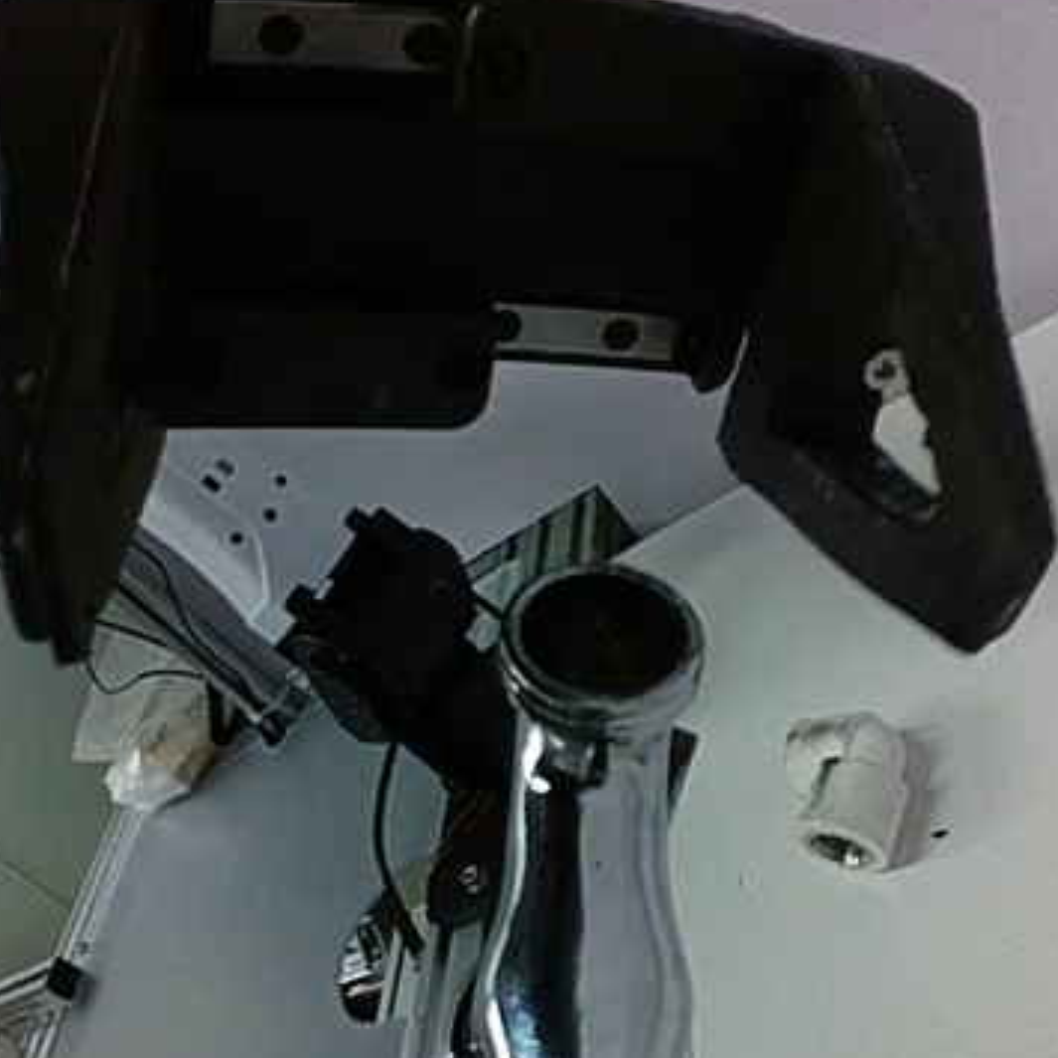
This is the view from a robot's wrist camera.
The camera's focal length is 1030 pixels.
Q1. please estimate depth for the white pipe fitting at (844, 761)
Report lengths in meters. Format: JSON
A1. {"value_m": 0.364}

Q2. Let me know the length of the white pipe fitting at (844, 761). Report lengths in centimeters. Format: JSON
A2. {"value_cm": 5.6}

